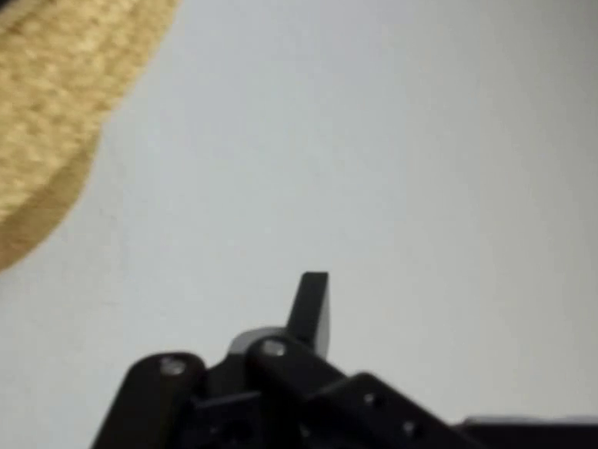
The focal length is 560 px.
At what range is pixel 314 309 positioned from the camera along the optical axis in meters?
0.134

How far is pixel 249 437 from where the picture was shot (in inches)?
4.62

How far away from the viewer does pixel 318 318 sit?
0.131m

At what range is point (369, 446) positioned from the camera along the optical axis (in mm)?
82

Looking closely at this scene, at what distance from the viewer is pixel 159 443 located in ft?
0.297

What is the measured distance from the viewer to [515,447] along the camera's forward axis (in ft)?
0.282
